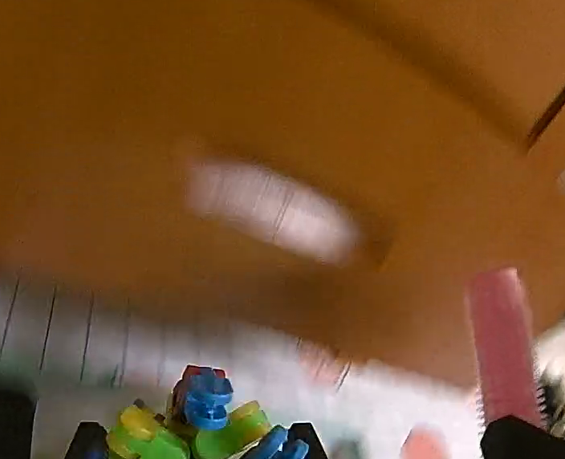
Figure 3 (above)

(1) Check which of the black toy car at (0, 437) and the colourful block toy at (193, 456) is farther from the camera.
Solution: The black toy car.
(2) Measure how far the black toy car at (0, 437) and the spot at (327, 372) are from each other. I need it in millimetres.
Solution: Around 311 millimeters.
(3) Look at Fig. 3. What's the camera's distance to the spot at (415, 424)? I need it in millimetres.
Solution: Around 476 millimeters.
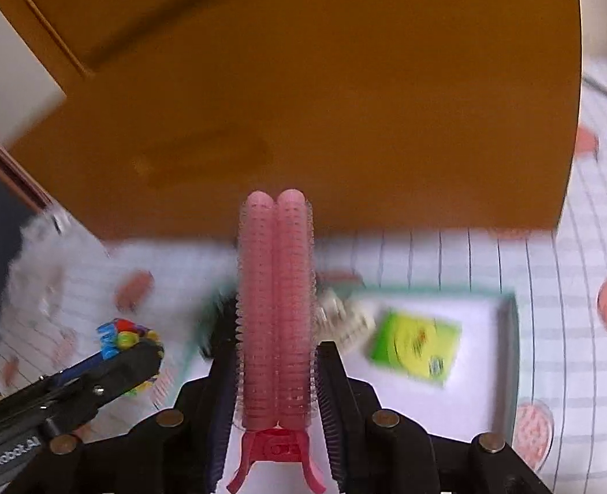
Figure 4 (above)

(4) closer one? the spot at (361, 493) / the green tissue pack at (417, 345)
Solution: The spot at (361, 493).
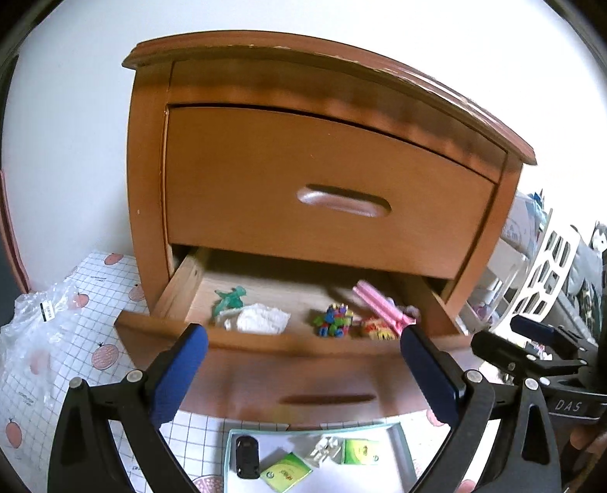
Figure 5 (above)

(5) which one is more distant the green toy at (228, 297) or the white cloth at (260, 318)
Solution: The green toy.
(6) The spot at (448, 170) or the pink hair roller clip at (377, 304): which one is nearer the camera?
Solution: The spot at (448, 170).
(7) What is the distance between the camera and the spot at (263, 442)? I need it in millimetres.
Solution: Around 274 millimeters.
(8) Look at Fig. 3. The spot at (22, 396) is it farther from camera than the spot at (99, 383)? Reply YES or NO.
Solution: NO.
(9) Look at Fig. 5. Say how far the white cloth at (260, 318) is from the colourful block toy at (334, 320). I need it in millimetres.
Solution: Around 96 millimeters.
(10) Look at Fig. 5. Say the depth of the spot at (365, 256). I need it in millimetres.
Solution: Around 262 millimeters.
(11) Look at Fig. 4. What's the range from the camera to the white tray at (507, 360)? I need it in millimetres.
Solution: Around 237 millimeters.
